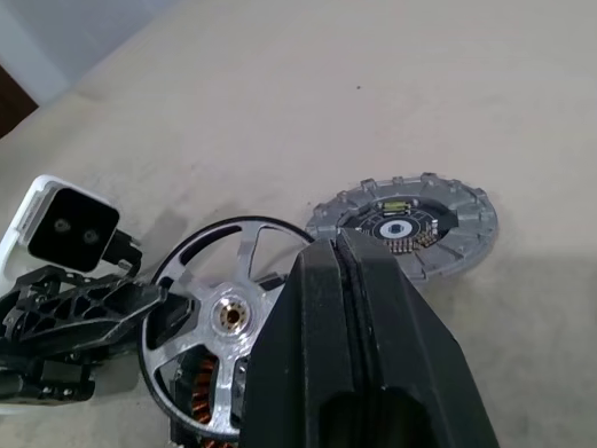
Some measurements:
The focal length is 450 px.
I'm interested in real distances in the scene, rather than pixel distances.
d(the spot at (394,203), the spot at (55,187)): 19 centimetres
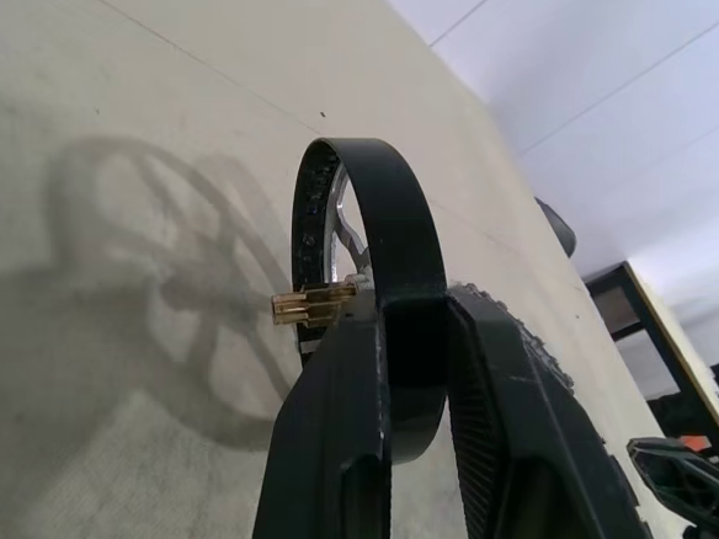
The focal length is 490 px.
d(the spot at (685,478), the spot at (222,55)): 29 centimetres
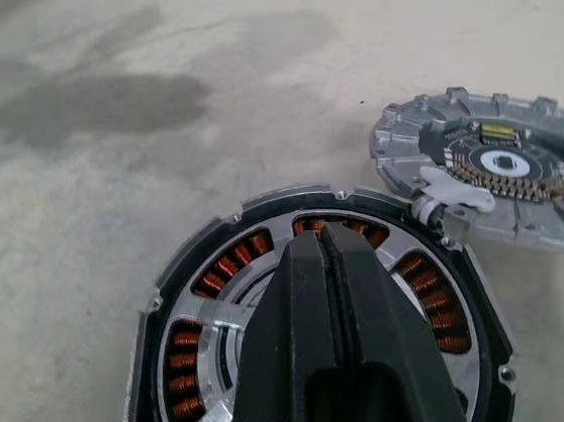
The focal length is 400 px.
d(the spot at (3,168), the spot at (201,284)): 16 centimetres
